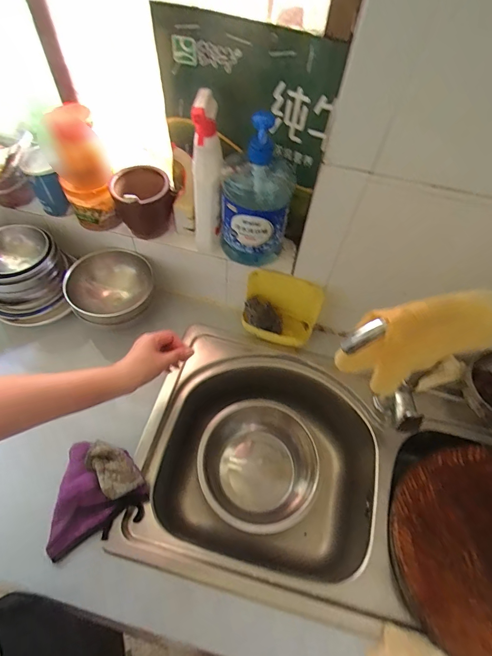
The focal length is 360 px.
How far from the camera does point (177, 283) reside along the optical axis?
82.8 cm

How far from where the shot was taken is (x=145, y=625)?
0.530 meters

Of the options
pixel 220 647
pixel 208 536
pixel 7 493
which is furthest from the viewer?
pixel 208 536

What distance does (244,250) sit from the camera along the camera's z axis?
2.182 ft

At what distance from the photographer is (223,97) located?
576mm

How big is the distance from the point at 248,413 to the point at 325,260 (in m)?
0.364

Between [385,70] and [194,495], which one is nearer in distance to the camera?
[385,70]

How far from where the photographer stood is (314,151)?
22.50 inches

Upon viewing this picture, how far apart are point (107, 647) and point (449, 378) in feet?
2.554

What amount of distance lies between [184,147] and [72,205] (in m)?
0.249

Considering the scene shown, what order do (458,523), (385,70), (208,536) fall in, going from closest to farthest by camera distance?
1. (385,70)
2. (458,523)
3. (208,536)

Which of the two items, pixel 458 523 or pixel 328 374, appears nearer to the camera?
pixel 458 523

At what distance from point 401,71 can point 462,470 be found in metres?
0.669

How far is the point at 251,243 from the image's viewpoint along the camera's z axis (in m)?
0.637

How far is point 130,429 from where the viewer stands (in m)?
0.756

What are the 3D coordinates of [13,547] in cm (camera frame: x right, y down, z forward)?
(-42.9, 40.5, 65.9)

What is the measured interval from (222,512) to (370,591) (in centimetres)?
27.9

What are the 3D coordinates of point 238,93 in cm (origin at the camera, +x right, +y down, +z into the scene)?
(-1.1, -37.6, 57.2)

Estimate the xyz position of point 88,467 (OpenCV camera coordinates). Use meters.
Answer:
(-0.260, 0.232, 0.591)

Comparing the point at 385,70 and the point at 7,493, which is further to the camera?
the point at 7,493

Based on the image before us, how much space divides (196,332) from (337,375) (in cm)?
31.6

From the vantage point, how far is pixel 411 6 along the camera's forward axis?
344 millimetres

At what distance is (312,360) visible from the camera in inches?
30.41
